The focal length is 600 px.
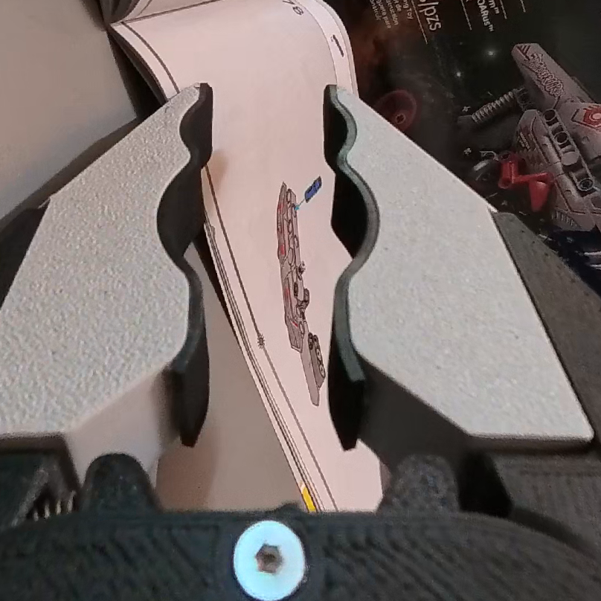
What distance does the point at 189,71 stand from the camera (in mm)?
141

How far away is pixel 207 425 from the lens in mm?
156

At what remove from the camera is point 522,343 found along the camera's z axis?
78mm

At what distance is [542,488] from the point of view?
0.067 metres
